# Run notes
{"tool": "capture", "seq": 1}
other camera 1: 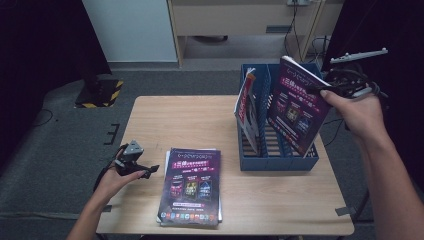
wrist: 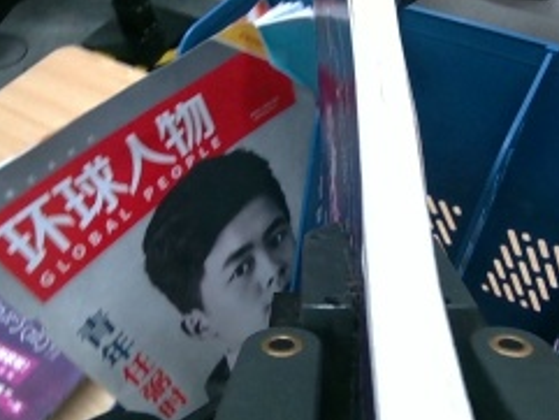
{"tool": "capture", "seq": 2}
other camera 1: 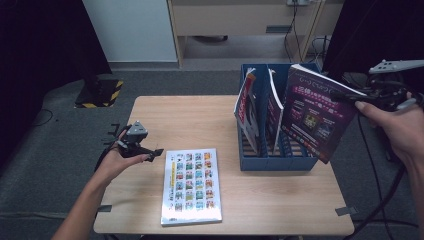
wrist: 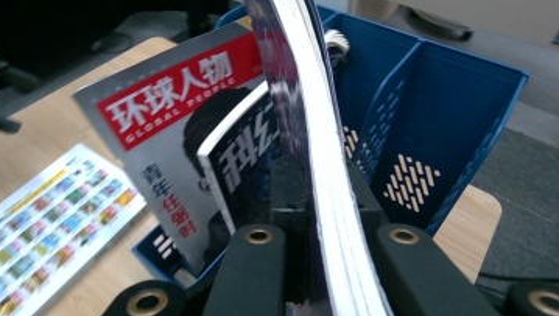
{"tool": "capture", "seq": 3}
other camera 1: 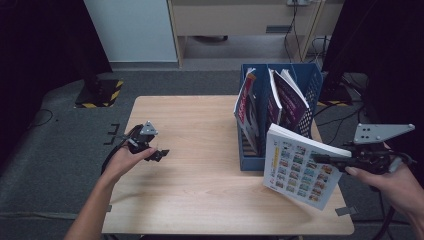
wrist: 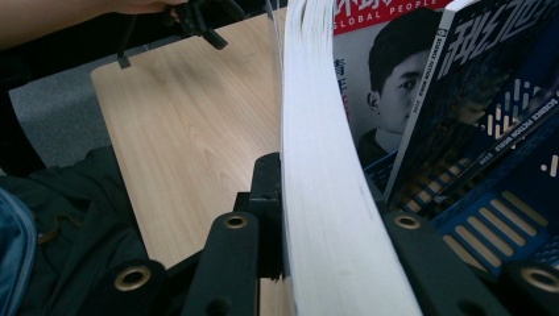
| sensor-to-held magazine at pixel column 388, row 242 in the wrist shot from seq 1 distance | 7.1 centimetres |
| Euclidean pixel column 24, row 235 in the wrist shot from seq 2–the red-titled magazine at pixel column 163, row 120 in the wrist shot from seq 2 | 31.3 centimetres |
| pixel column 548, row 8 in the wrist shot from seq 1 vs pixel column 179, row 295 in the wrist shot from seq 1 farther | pixel column 548, row 8 in the wrist shot from seq 1 |
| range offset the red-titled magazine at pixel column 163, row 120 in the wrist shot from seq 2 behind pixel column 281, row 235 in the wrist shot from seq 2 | 24.8 centimetres |
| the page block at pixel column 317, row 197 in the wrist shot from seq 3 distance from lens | 7.4 centimetres |
